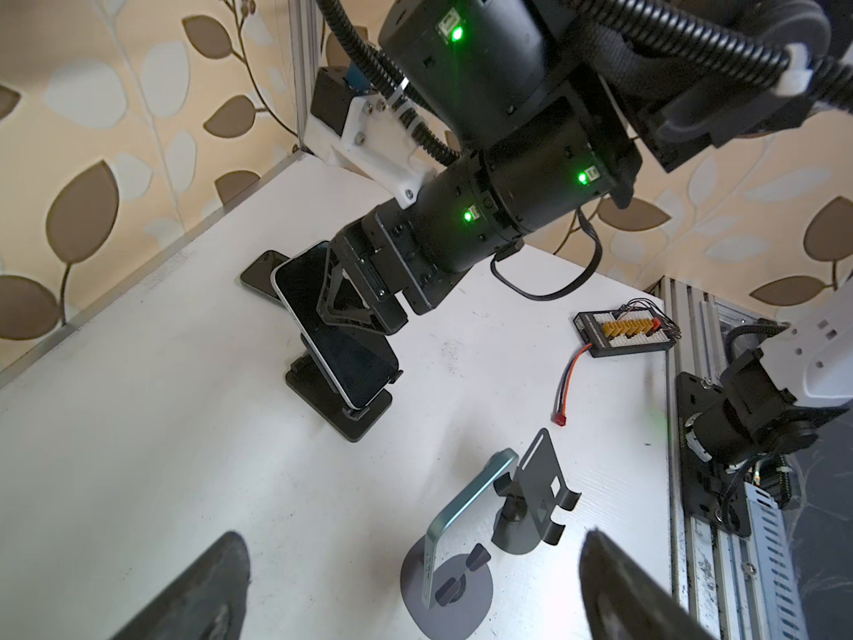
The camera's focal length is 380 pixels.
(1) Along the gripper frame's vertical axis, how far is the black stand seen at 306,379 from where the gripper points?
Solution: down: 0.152 m
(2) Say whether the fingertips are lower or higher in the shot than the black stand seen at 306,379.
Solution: lower
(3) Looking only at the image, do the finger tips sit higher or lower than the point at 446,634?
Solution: higher
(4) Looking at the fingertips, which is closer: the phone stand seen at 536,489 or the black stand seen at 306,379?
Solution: the phone stand
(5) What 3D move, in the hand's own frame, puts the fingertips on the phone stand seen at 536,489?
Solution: right: 0.105 m, down: 0.174 m and forward: 0.175 m
